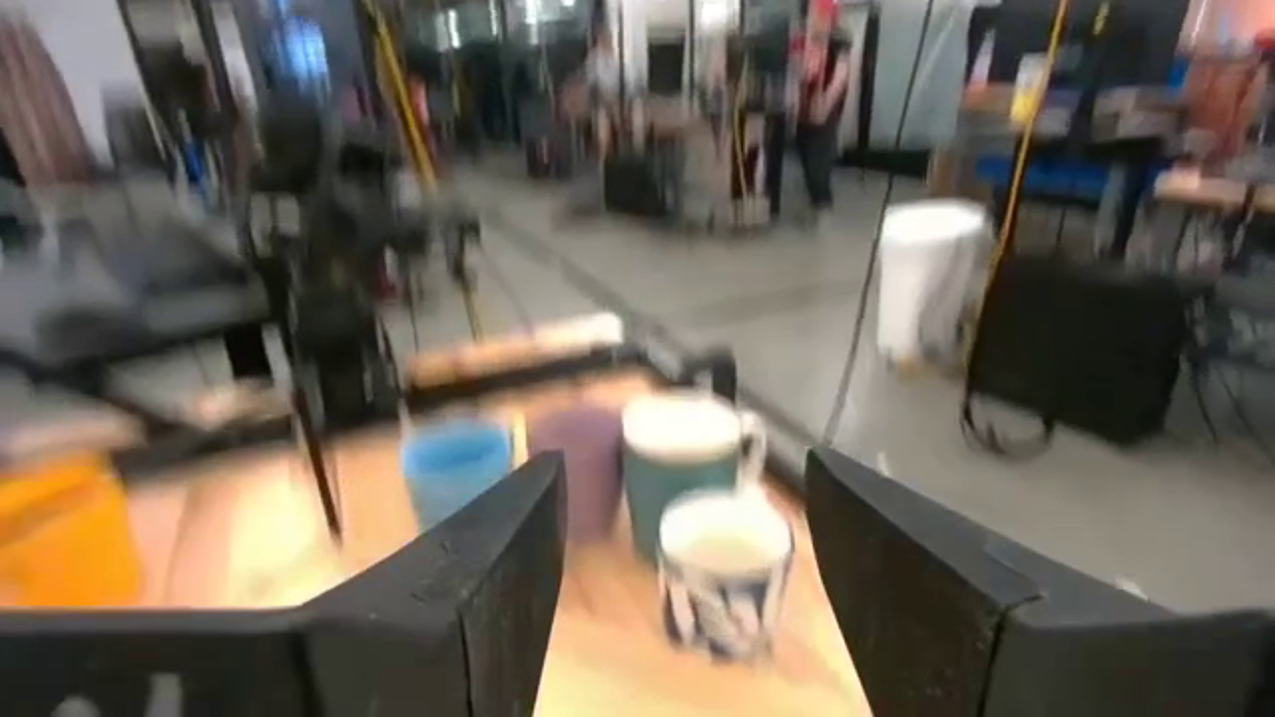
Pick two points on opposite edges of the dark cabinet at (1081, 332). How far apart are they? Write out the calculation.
Actual size ≈ 54.9 cm
Edge pixels: (1061, 422), (1098, 263)
Size in the image = √((1098 - 1061)² + (422 - 263)²) = 163 px
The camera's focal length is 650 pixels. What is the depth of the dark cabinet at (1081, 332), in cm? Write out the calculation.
Distance = focal length · actual size / size in the image = 650 · 54.9 / 163 = 218.9 cm
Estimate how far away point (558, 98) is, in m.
4.962
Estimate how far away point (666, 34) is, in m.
4.572
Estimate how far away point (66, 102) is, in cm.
332.7
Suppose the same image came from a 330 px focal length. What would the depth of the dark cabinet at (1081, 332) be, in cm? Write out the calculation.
Distance = focal length · actual size / size in the image = 330 · 54.9 / 163 = 111.1 cm
